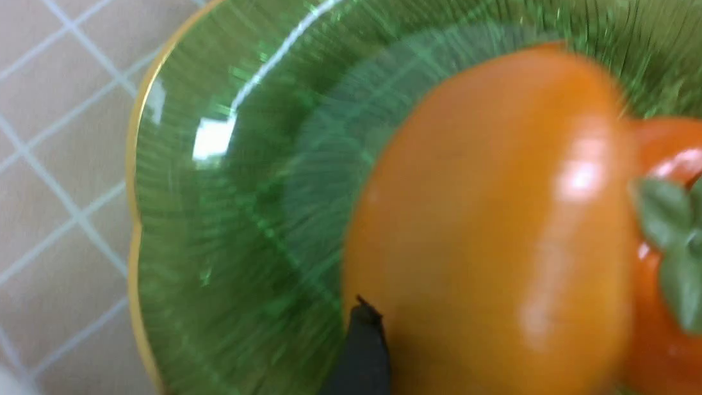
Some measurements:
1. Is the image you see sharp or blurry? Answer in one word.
Blurry
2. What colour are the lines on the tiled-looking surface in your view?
White or pale grey
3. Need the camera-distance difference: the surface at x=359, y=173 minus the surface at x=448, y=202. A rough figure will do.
That's about 125 millimeters.
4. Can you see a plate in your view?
Yes, there is a green plate with a gold-coloured rim.
